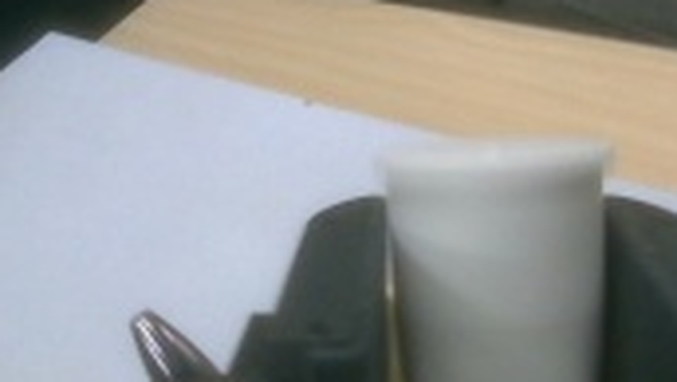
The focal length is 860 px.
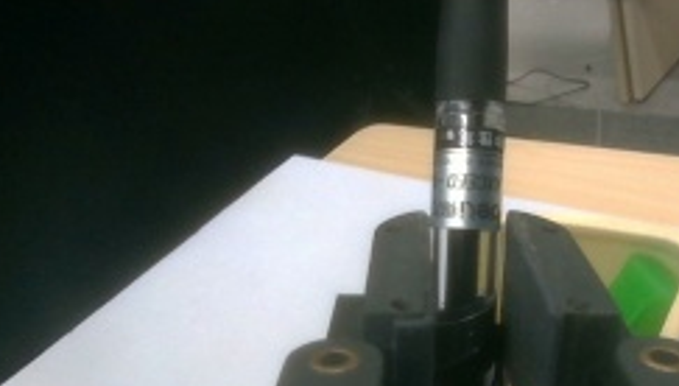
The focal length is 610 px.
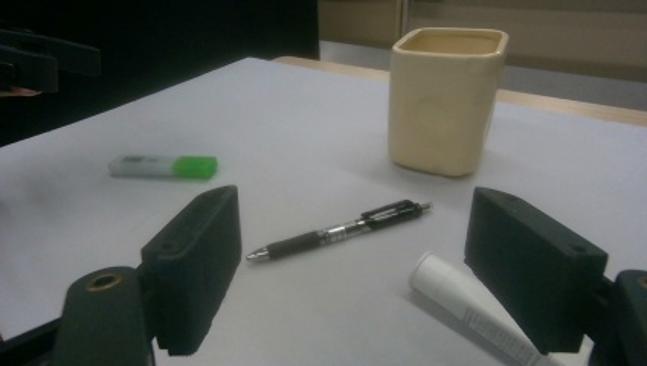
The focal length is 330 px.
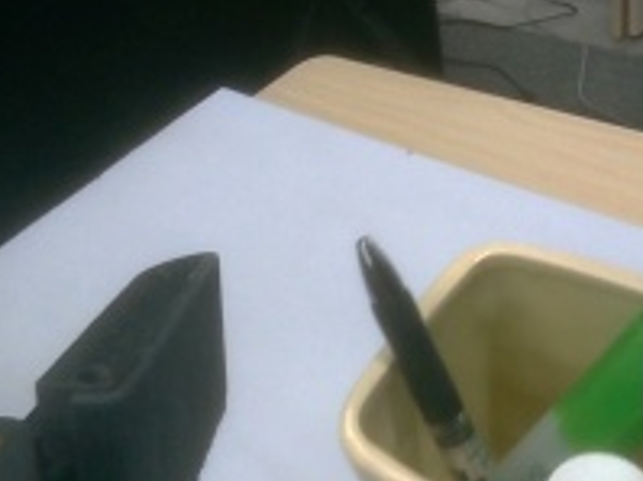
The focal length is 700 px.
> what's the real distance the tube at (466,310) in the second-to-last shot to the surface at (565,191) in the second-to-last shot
About 16.9 centimeters, straight-line.
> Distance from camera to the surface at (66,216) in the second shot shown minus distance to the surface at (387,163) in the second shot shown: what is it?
Roughly 28.3 centimeters.
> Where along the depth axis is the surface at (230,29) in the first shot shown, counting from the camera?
It's about 48.6 centimeters away.
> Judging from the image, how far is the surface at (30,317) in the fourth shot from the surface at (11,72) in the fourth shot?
Around 51.3 centimeters, point to point.
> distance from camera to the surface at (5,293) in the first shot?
Close to 35.4 centimeters.
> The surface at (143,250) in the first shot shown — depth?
Approximately 34.8 centimeters.
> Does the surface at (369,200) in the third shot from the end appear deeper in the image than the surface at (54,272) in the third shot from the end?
nope
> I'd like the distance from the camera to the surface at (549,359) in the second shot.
Somewhere near 7.2 centimeters.
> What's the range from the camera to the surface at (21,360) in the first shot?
The surface at (21,360) in the first shot sits about 32.5 centimeters away.
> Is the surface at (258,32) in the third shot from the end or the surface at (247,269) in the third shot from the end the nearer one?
The surface at (247,269) in the third shot from the end is in front.
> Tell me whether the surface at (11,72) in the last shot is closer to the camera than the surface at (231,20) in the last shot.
yep
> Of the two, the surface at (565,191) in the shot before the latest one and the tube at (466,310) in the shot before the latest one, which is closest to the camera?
That's the tube at (466,310) in the shot before the latest one.
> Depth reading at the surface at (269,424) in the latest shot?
Approximately 32.0 centimeters.
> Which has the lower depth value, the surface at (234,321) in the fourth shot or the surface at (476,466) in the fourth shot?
It's the surface at (476,466) in the fourth shot.
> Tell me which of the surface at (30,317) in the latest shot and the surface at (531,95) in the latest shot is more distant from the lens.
My answer is the surface at (531,95) in the latest shot.
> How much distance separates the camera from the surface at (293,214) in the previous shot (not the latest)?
Around 28.2 centimeters.
